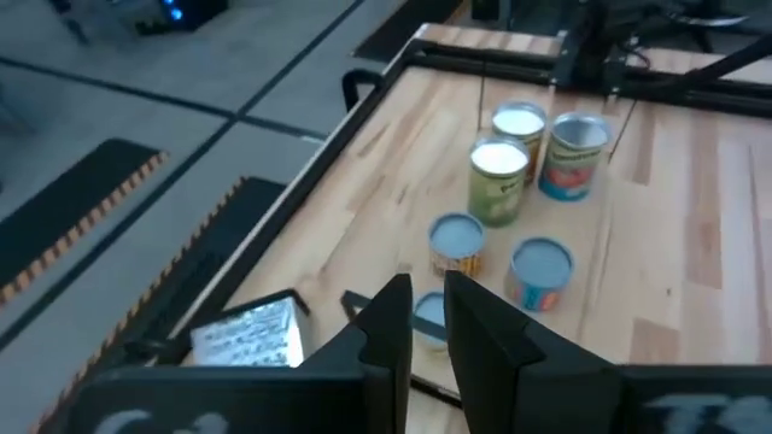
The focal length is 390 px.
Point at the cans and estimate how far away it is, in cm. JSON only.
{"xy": [501, 181], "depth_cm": 44.3}
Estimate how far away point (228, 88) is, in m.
2.598
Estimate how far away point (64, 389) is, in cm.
139.4
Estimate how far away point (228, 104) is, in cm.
247.5
